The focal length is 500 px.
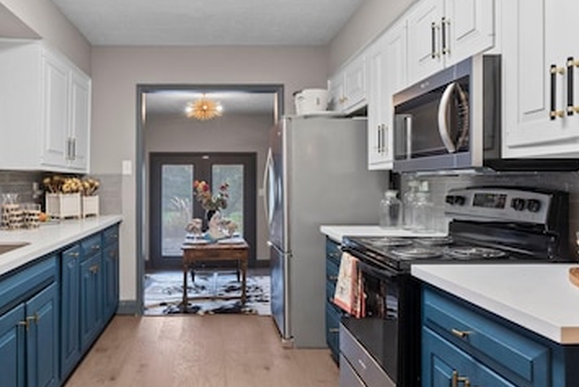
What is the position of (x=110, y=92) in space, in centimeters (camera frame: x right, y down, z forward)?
(-161, -91, 423)

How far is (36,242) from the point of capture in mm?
2309

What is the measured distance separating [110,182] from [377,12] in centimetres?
260

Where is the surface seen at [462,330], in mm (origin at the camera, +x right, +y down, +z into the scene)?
(485, 394, 1551)

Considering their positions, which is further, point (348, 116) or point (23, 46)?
point (348, 116)

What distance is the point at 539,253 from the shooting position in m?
2.03

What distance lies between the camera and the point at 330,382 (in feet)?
9.80

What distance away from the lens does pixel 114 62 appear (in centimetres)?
424

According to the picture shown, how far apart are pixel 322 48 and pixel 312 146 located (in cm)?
141

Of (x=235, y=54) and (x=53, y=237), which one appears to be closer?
(x=53, y=237)

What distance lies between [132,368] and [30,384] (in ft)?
3.42

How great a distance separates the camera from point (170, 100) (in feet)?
20.3

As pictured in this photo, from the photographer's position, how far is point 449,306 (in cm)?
165

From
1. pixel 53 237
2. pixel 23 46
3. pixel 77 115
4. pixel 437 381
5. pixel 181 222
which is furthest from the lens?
pixel 181 222

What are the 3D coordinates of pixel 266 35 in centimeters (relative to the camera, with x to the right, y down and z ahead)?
(-21, -131, 409)

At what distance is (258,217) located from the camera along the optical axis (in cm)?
746

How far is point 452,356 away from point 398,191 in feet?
6.96

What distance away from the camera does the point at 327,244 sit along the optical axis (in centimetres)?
342

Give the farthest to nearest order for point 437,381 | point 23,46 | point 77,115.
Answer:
point 77,115 → point 23,46 → point 437,381

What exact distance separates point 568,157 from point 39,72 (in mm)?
2882

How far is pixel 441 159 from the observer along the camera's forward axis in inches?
87.2

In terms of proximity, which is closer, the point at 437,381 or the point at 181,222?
the point at 437,381

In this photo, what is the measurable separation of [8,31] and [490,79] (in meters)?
2.65
